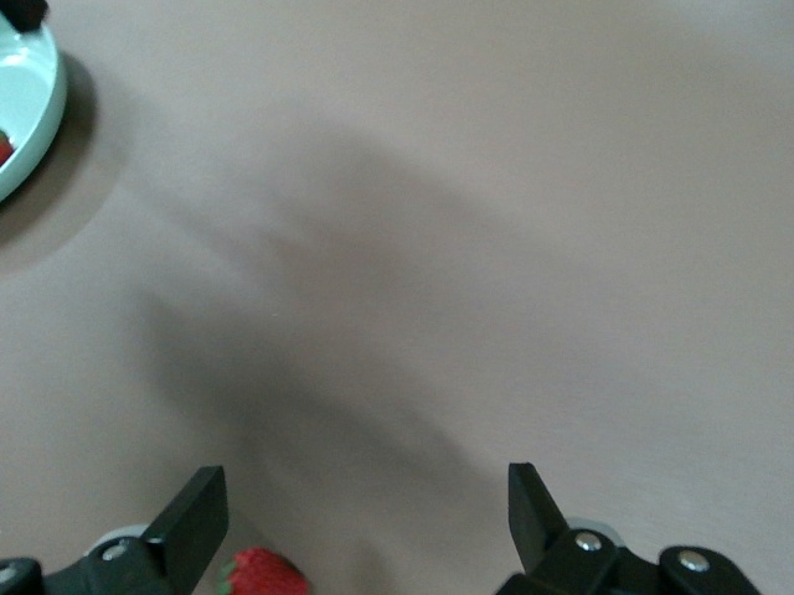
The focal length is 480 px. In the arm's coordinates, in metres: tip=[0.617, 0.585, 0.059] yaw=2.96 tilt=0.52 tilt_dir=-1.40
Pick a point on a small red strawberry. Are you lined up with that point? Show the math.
Small red strawberry: at (257, 570)
Spot straight below the gripper: (402, 475)
Gap right in the picture ≈ -0.063 m
Gap up in the picture ≈ -0.038 m
Picture right, in the arm's axes = (cos(yaw), sin(yaw)) = (cos(2.96), sin(2.96)) = (-0.984, 0.181)
Picture up, in the arm's axes = (-sin(yaw), cos(yaw)) = (-0.181, -0.984)
Move = gap right × picture right + gap up × picture up = -0.063 × (-0.984, 0.181) + (-0.038) × (-0.181, -0.984) = (0.069, 0.026) m
New position = tip + move = (0.617, 0.585) + (0.069, 0.026) = (0.686, 0.611) m
Distance to move = √(0.069² + 0.026²) = 0.074 m
Lined up (within 0.02 m)? 0.074 ≥ 0.02, so no
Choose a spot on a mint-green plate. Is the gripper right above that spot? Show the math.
Mint-green plate: at (31, 65)
Spot straight below the gripper: (402, 475)
Gap right in the picture ≈ -0.273 m
Gap up in the picture ≈ 0.295 m
Picture right, in the arm's axes = (cos(yaw), sin(yaw)) = (cos(2.96), sin(2.96)) = (-0.984, 0.181)
Picture up, in the arm's axes = (-sin(yaw), cos(yaw)) = (-0.181, -0.984)
Move = gap right × picture right + gap up × picture up = -0.273 × (-0.984, 0.181) + 0.295 × (-0.181, -0.984) = (0.215, -0.340) m
New position = tip + move = (0.617, 0.585) + (0.215, -0.340) = (0.832, 0.245) m
Distance to move = √(0.215² + (-0.340)²) = 0.402 m
Lined up (within 0.02 m)? 0.402 ≥ 0.02, so no
